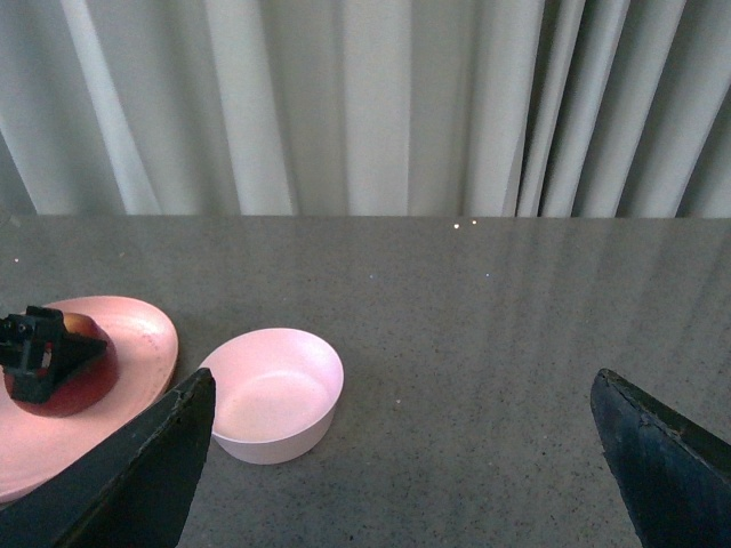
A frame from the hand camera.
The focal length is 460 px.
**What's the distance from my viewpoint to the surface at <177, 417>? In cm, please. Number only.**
8.2

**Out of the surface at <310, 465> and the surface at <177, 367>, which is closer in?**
surface at <310, 465>

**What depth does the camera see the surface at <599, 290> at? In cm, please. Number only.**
55.3

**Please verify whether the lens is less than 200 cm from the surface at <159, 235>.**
Yes.

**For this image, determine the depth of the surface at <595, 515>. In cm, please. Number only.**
31.8

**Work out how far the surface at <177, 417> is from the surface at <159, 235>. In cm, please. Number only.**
67.2

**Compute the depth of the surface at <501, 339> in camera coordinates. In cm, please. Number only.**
47.8

